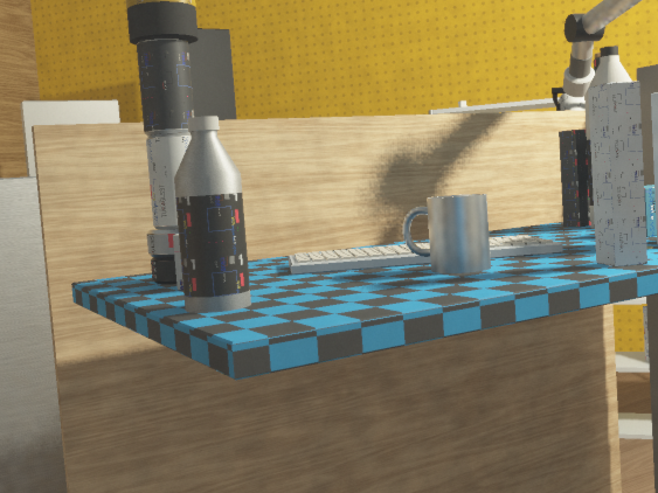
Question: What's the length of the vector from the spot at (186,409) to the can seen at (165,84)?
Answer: 59.1 cm

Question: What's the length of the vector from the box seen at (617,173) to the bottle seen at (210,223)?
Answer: 44.7 cm

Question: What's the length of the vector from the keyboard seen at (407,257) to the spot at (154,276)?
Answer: 32.8 cm

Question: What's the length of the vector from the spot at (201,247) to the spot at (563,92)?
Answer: 135.3 cm

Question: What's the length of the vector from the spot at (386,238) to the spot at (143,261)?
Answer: 47.8 cm

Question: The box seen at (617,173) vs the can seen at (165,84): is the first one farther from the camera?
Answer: No

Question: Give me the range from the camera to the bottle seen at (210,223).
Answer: 74.5 cm

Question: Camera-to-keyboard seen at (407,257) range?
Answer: 101.5 cm

